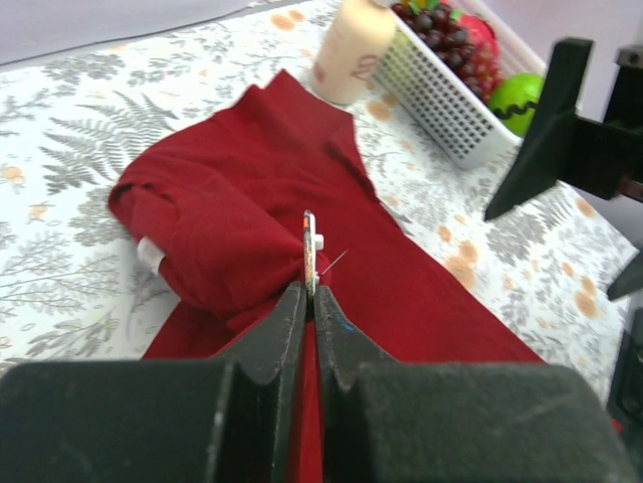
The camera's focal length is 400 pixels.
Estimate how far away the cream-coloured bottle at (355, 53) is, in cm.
49.5
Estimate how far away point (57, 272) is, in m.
0.309
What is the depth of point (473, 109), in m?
0.504
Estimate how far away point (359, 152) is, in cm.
50.8
